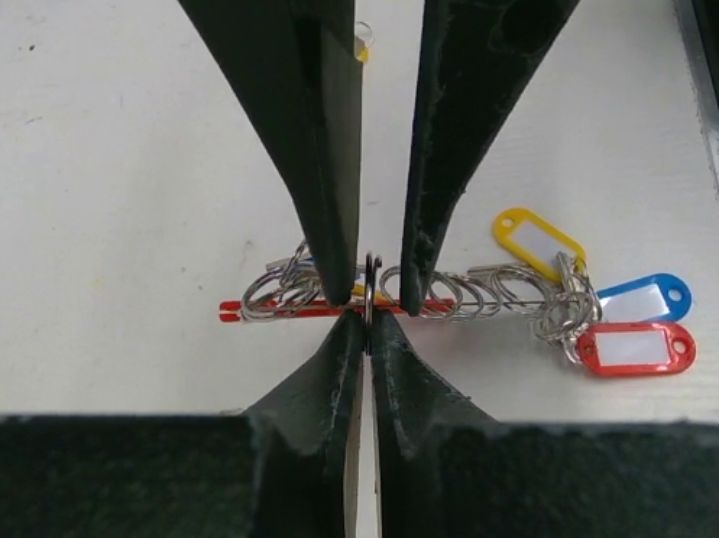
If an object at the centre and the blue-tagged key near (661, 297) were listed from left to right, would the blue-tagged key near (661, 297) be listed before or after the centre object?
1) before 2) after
2
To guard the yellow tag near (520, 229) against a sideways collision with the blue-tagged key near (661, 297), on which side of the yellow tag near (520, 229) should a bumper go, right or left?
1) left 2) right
2
